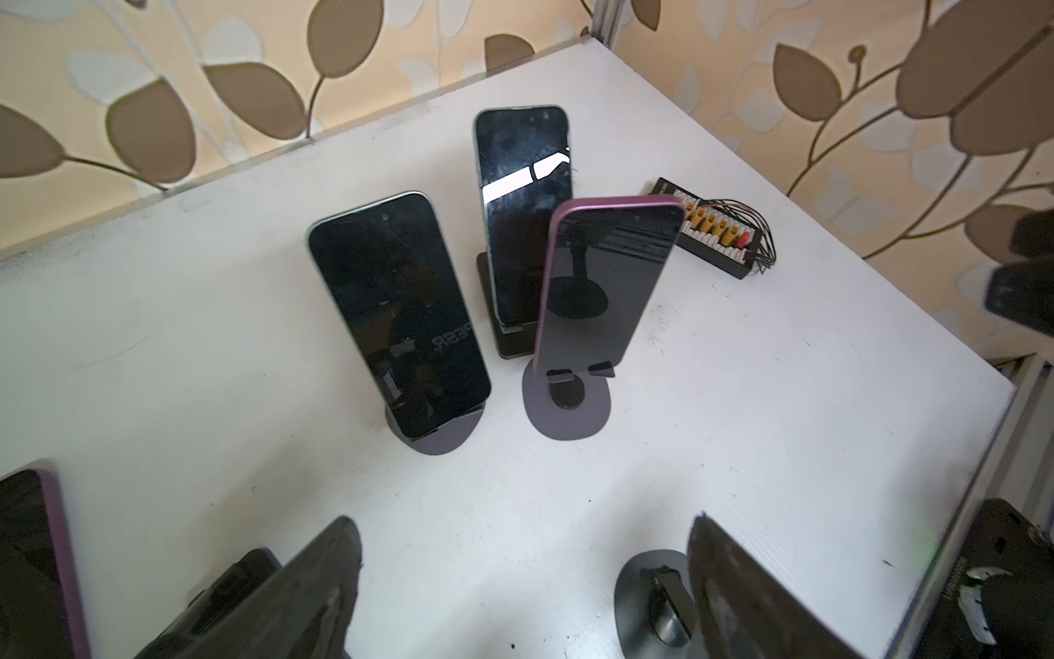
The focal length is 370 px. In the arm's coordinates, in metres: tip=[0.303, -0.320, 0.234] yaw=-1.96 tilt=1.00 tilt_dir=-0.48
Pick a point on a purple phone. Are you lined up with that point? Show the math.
Purple phone: pixel (604, 285)
Where the gripper would land if it went straight down: (486, 550)
Error right in the image ≈ 0.057 m
Error up in the image ≈ 0.127 m
Image right, in the arm's axes = (cos(yaw), sin(yaw)) = (cos(-1.96), sin(-1.96)) = (-0.379, -0.925)
Image up, in the arm's axes = (-sin(yaw), cos(yaw)) = (0.925, -0.379)
Move = error right × image right + error up × image up = 0.057 × (-0.379, -0.925) + 0.127 × (0.925, -0.379) = (0.096, -0.101) m
New position = tip + move = (0.303, -0.320) + (0.096, -0.101) = (0.399, -0.421) m
Distance to move = √(0.096² + (-0.101)²) = 0.139 m
Lined up (within 0.02 m)? 0.139 ≥ 0.02, so no
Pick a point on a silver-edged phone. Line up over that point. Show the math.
Silver-edged phone: pixel (399, 313)
Where the gripper would land if it went straight down: (486, 550)
Error right in the image ≈ -0.064 m
Error up in the image ≈ 0.117 m
Image right, in the arm's axes = (cos(yaw), sin(yaw)) = (cos(-1.96), sin(-1.96)) = (-0.379, -0.925)
Image up, in the arm's axes = (-sin(yaw), cos(yaw)) = (0.925, -0.379)
Move = error right × image right + error up × image up = -0.064 × (-0.379, -0.925) + 0.117 × (0.925, -0.379) = (0.132, 0.015) m
New position = tip + move = (0.303, -0.320) + (0.132, 0.015) = (0.435, -0.305) m
Distance to move = √(0.132² + 0.015²) = 0.133 m
Lined up already (within 0.02 m)? 0.133 ≥ 0.02, so no
